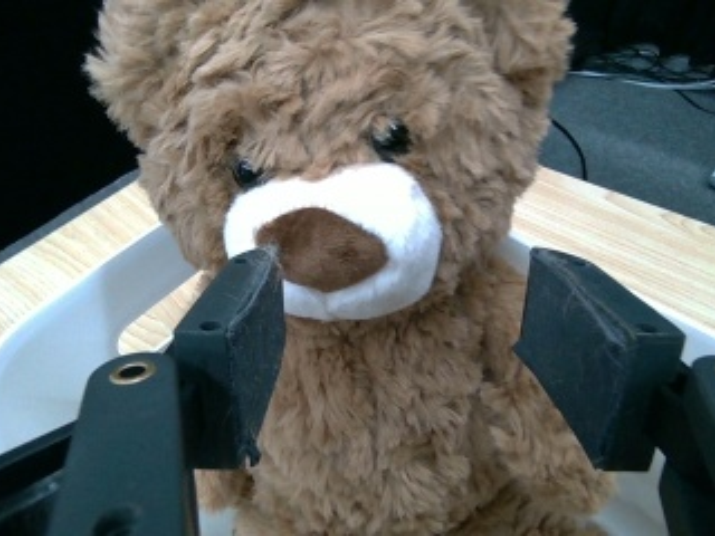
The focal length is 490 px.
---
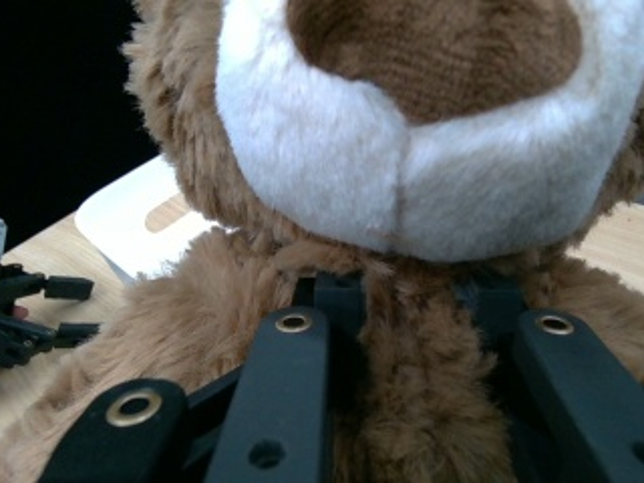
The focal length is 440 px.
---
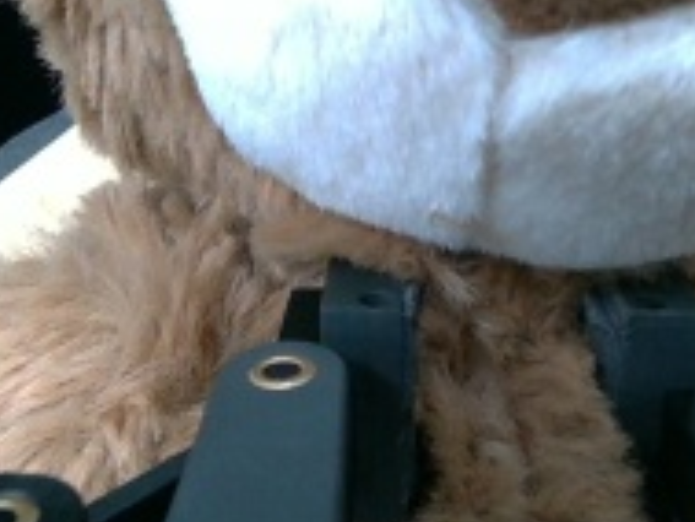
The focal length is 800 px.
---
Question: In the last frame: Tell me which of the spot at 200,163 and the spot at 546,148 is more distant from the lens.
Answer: spot at 200,163

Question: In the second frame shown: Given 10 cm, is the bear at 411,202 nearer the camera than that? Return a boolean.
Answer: True

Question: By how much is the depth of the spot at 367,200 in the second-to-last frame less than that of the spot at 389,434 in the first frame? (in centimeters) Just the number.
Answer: 9.8

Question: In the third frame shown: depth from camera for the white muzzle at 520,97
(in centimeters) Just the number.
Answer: 6.8

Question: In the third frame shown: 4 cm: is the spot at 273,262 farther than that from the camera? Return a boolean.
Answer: True

